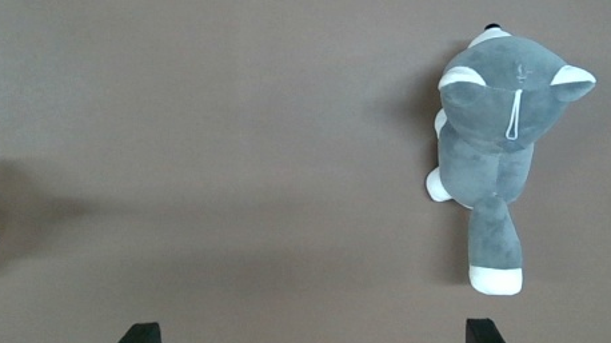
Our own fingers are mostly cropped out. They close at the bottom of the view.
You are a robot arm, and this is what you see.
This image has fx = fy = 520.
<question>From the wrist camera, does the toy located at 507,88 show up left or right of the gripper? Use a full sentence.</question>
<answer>To grasp the toy located at 507,88, the jaws have to slide right.</answer>
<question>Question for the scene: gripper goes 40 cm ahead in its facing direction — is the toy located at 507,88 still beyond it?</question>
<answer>No.</answer>
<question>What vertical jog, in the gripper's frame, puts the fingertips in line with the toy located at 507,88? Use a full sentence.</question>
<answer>The gripper's vertical error to the toy located at 507,88, expressed in its own frame, is 7.1 cm up.</answer>
